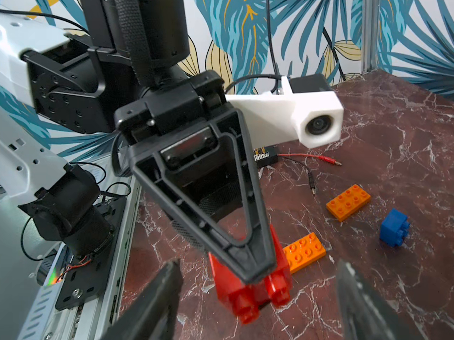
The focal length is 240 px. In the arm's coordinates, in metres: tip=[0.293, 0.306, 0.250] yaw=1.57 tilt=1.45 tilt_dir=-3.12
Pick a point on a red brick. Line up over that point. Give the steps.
Red brick: at (251, 294)
Going straight down, the gripper lands at: (257, 271)
Offset right in the image ≈ -0.008 m
Offset up in the image ≈ 0.005 m (as if seen from straight overhead; perspective puts the point's pixel below the landing spot)
Image right, in the arm's axes = (cos(yaw), sin(yaw)) = (cos(1.57), sin(1.57)) = (0.001, 1.000)
Image up, in the arm's axes = (-sin(yaw), cos(yaw)) = (-1.000, 0.001)
Move = offset right × image right + offset up × image up = -0.008 × (0.001, 1.000) + 0.005 × (-1.000, 0.001) = (-0.005, -0.008) m
Goal = tip + move = (0.293, 0.306) + (-0.005, -0.008) = (0.288, 0.298) m
Distance to move = √((-0.005)² + (-0.008)²) = 0.009 m
Lined up before moving (within 0.02 m)? 0.009 < 0.02, so yes
